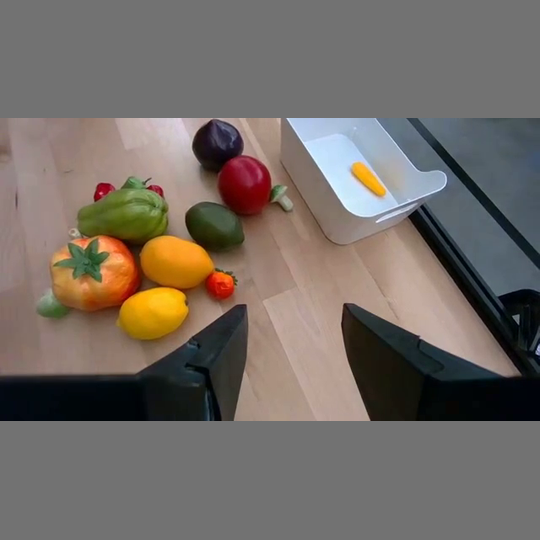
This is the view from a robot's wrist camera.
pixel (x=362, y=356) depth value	8.8 cm
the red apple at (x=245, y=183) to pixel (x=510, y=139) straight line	218.7 cm
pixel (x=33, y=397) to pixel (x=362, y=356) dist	8.1 cm
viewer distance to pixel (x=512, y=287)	126.1 cm
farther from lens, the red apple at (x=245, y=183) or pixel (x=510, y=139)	pixel (x=510, y=139)
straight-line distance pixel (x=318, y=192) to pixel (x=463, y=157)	178.5 cm
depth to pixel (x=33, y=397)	3.8 cm
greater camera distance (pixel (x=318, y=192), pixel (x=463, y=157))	pixel (x=463, y=157)
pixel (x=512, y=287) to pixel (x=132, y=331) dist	160.2 cm
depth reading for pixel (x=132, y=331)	26.8 cm
